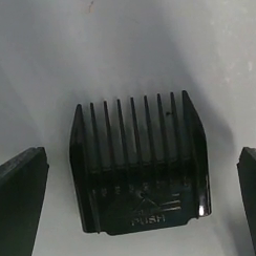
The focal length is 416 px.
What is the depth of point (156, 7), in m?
0.14
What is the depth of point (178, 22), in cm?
14.6
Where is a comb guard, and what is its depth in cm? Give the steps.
Position in the image: (138, 177)
Endpoints: (72, 174), (205, 154)
Size in pixels = √((205 - 72)² + (174 - 154)²) = 134 px
Actual size ≈ 4.9 cm
Distance = focal length · actual size / size in pixels = 416 · 4.9 / 134 = 15.2 cm
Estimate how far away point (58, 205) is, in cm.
16.3
